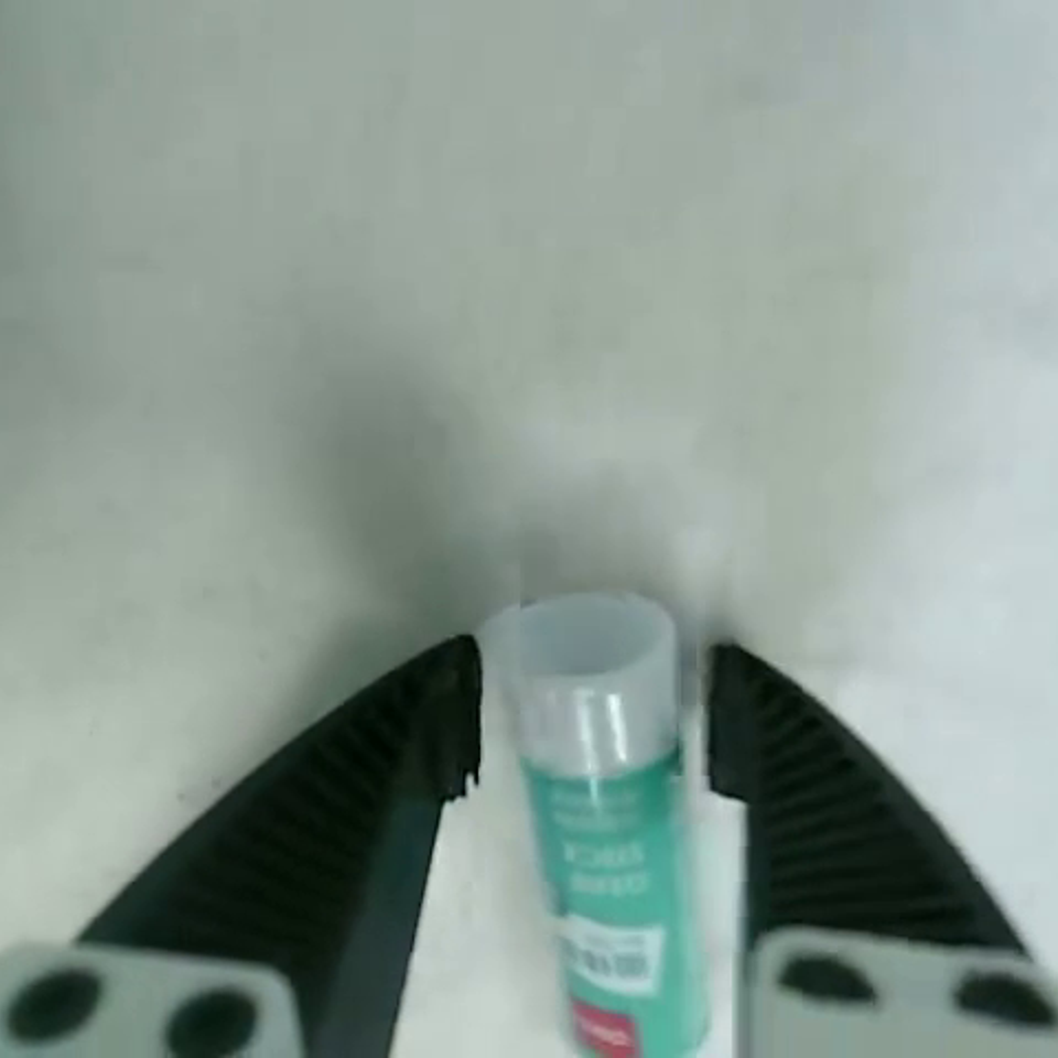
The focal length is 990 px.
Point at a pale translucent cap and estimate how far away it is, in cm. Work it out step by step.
Pixel: (587, 662)
Opposite edges: (580, 594), (580, 774)
Span in pixels = 774 − 594 = 180 px
Real span ≈ 2.4 cm
Depth = focal length × real span / span in pixels = 990 × 2.4 / 180 = 13.2 cm
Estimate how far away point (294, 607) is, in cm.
14.1
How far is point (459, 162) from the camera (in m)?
0.116
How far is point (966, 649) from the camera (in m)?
0.140
